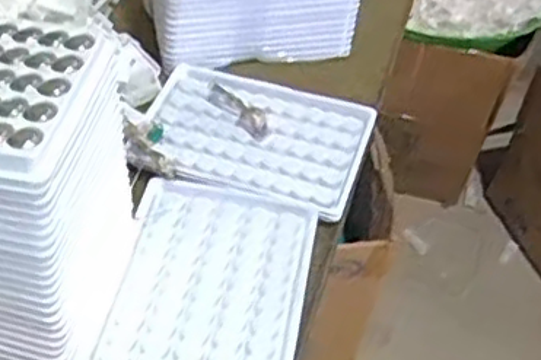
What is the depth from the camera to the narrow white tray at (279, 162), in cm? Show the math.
Edges: (155, 100), (360, 168)
True size across the line of sight ≈ 12.8 cm
Size in the image = sqrt((360 - 155)^2 + (168 - 100)^2) = 216 px
Focal length ≈ 830 px
Distance = focal length * true size / size in the image = 830 * 12.8 / 216 = 49.2 cm
